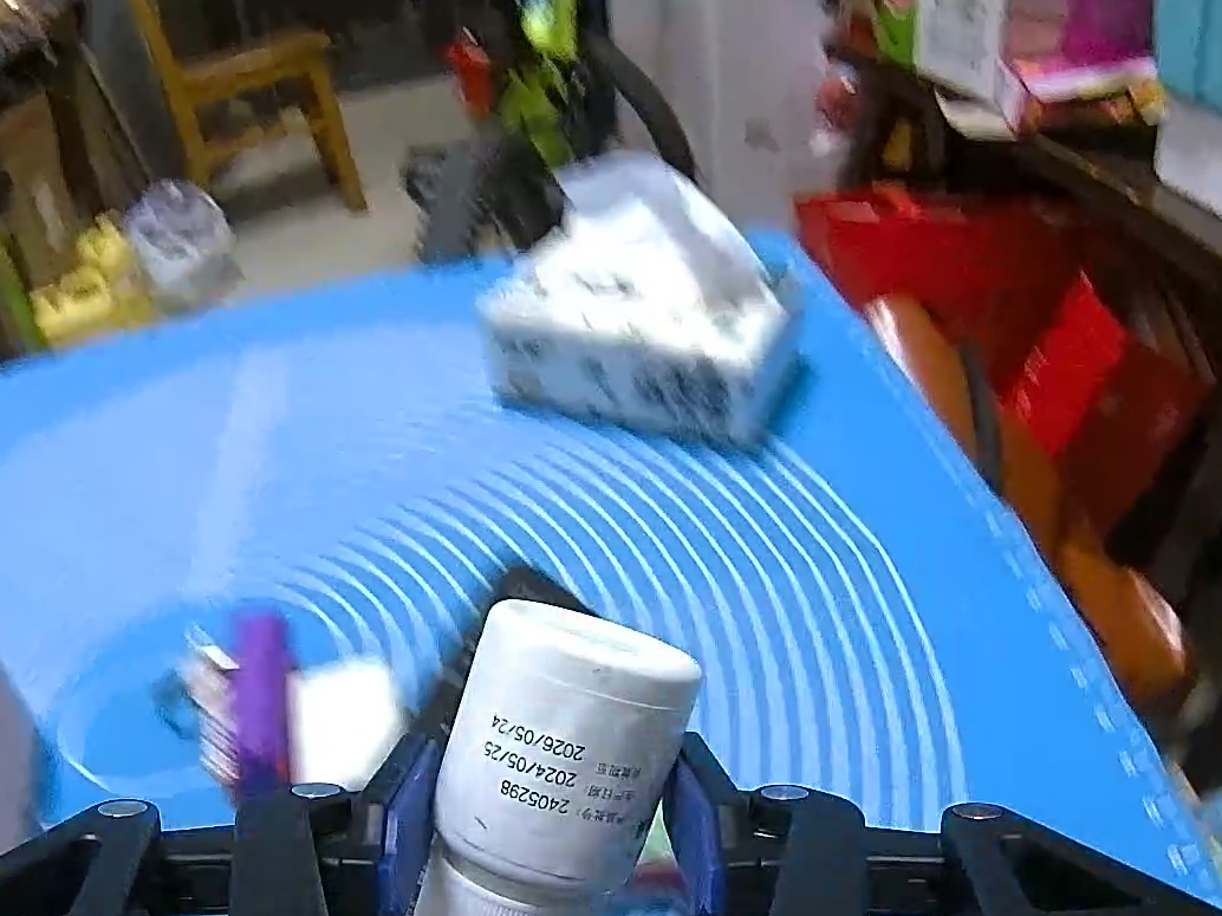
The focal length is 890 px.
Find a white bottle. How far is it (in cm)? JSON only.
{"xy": [558, 765], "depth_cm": 11.1}
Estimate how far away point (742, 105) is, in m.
1.266
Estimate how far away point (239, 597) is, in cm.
35.3
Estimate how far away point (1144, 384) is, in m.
0.642
